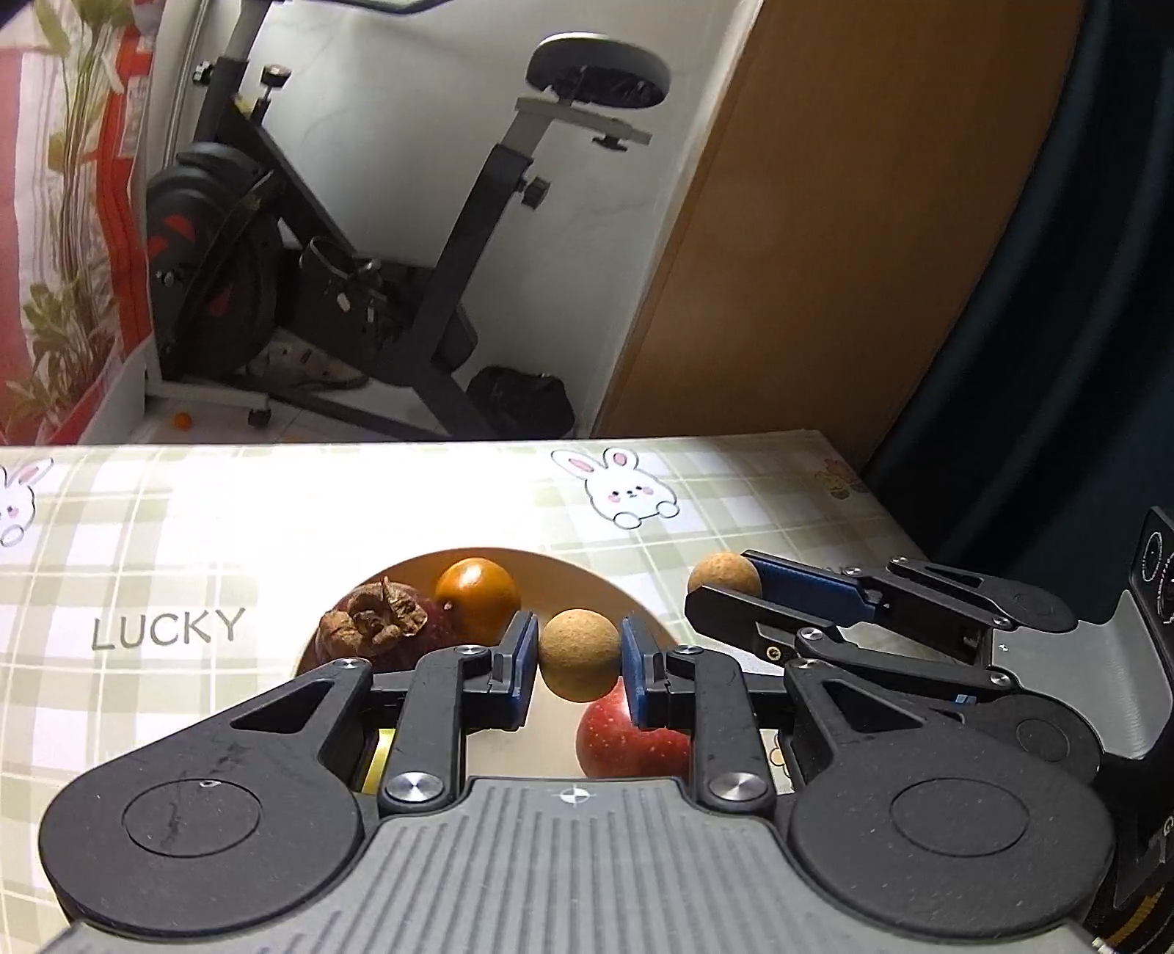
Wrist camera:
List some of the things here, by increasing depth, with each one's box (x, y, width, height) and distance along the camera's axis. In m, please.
- yellow fruit: [539, 609, 82, 93]; 0.143 m
- red apple: [576, 679, 114, 100]; 0.197 m
- orange fruit: [434, 558, 87, 88]; 0.245 m
- beige round plate: [297, 547, 377, 231]; 0.292 m
- black exercise bike: [147, 0, 523, 440]; 0.790 m
- black bag: [467, 366, 108, 74]; 1.138 m

